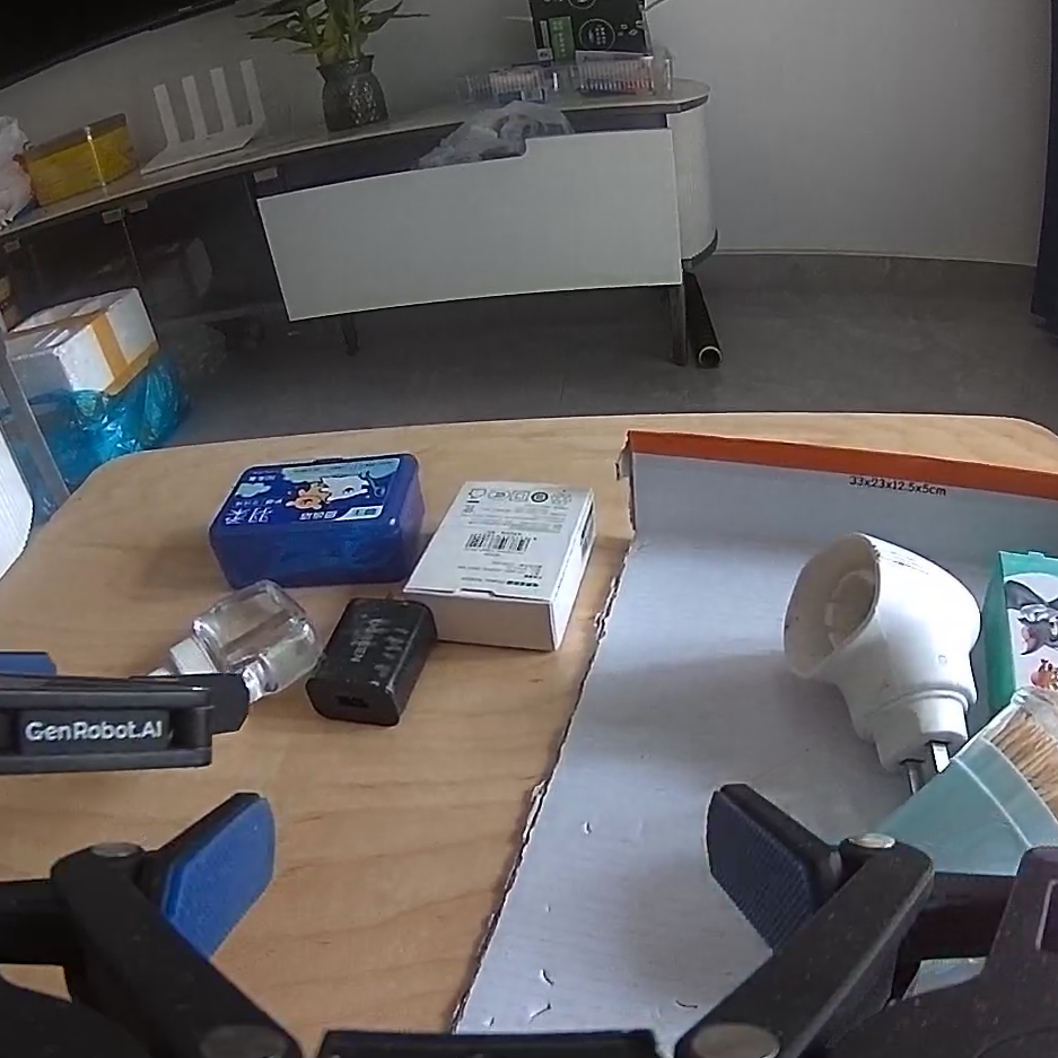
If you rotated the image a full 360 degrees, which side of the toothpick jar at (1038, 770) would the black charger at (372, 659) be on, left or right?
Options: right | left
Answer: left
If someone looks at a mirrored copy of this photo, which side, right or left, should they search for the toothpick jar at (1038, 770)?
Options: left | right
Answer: left
